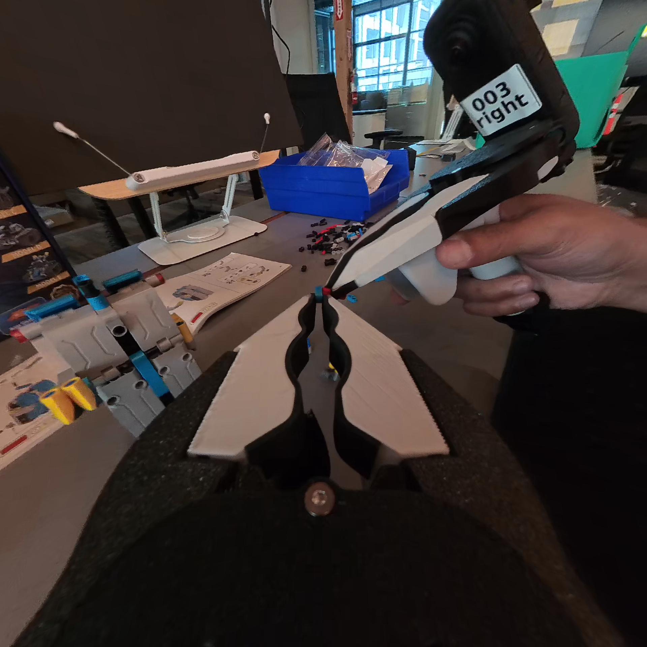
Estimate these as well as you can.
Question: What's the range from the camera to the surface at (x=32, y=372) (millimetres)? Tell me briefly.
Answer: Looks like 276 millimetres.

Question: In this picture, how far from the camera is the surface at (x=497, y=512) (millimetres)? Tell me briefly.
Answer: About 53 millimetres.

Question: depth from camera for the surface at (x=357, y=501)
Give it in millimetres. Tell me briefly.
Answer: Roughly 51 millimetres.

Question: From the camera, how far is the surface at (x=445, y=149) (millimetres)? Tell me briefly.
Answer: 1209 millimetres from the camera.

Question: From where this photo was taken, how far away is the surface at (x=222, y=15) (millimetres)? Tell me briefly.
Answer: Roughly 430 millimetres from the viewpoint.

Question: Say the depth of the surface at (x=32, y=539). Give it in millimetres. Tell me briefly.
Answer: 165 millimetres from the camera.

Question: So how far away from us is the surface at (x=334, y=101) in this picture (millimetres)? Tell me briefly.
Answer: Roughly 1641 millimetres.

